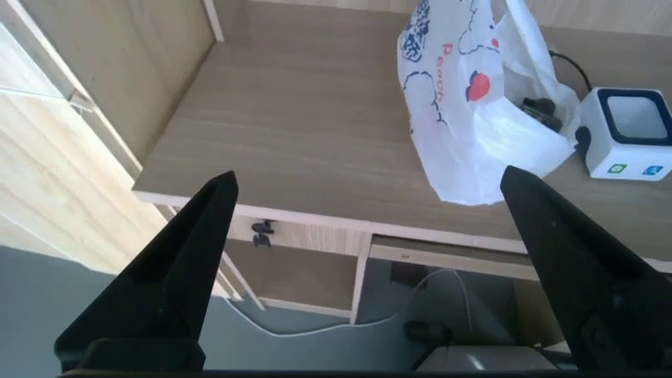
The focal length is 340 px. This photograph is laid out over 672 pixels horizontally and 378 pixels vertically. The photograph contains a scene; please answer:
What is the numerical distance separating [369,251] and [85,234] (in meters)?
0.658

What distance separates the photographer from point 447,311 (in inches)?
42.14

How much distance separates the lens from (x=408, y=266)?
45.25 inches

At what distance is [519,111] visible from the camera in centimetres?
33.3

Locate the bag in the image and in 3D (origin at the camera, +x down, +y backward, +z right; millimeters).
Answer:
[473, 106], at (-94, -354, 146)

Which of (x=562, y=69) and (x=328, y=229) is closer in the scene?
(x=328, y=229)

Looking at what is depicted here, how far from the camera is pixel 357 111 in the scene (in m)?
0.534

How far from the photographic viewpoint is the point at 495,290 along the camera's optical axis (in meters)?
1.104

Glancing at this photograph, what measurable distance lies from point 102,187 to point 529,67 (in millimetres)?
676

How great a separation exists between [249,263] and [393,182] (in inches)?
20.26

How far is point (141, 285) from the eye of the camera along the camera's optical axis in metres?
0.081

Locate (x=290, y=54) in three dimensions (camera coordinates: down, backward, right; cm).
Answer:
(-25.4, -61.0, -7.2)

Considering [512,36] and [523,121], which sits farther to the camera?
[512,36]

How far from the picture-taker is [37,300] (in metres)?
1.101

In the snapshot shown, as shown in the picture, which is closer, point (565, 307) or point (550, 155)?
point (565, 307)

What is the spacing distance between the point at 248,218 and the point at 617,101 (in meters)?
0.526

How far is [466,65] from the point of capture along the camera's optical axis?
0.368 metres

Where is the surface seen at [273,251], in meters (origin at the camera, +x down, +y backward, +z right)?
(0.160, -1.037, -0.173)
